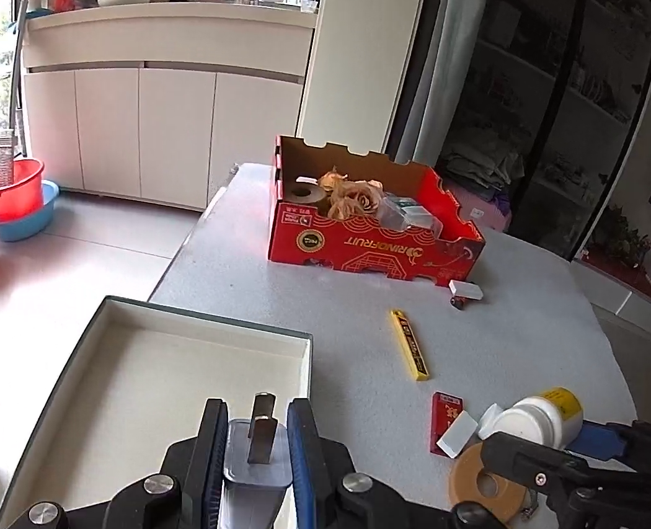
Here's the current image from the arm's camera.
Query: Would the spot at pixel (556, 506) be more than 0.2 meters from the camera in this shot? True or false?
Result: false
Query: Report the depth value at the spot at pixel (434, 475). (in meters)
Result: 0.301 meters
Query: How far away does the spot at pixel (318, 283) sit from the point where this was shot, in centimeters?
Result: 47.3 centimeters
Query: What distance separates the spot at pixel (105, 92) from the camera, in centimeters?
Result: 112.1 centimeters
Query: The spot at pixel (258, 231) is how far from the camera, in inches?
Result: 21.0 inches
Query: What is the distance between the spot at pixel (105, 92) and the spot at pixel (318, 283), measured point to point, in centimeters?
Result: 120.4 centimeters
